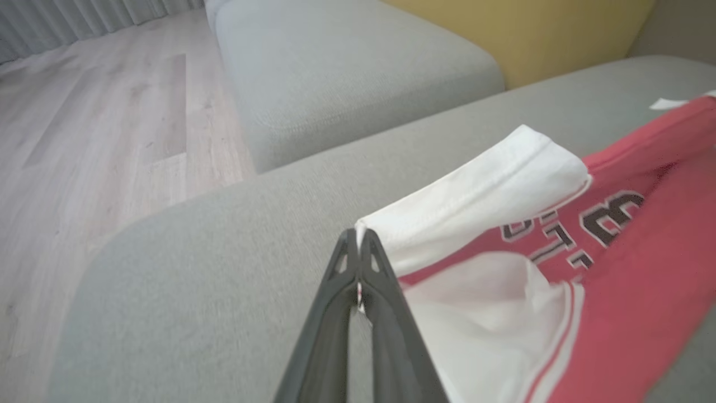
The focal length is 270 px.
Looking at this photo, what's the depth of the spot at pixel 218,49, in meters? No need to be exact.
About 1.75 m.
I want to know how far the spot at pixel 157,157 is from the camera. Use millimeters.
Estimated at 1030 mm.
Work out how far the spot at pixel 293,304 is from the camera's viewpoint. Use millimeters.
224 mm from the camera.
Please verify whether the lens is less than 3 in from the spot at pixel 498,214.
no
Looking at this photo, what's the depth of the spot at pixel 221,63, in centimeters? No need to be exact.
The depth is 159 cm.
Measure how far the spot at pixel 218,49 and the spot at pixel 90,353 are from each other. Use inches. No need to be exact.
They're about 81 in apart.
